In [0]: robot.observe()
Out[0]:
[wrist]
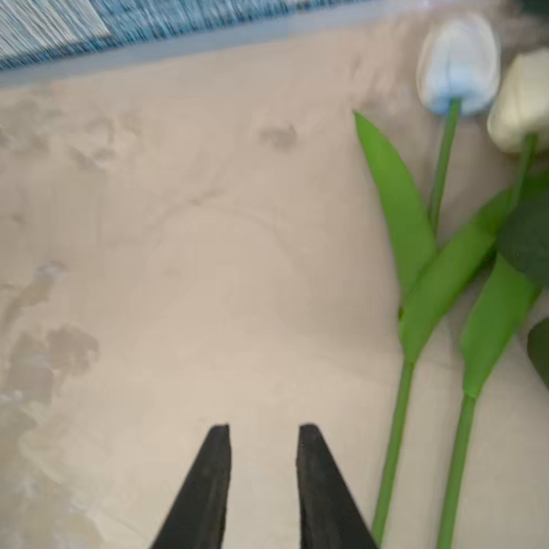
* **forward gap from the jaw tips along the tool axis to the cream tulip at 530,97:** 4.2 inches
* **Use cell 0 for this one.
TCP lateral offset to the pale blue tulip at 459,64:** right by 3.6 inches
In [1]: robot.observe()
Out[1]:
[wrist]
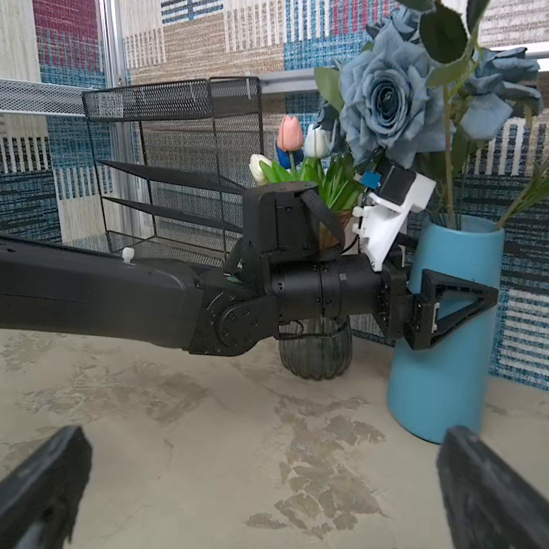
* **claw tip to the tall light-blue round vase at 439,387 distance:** 13.7 inches
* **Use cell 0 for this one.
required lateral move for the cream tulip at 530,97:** right
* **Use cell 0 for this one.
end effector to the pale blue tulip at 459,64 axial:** 4.9 inches
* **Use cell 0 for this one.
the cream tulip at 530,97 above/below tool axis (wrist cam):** up by 2.5 inches
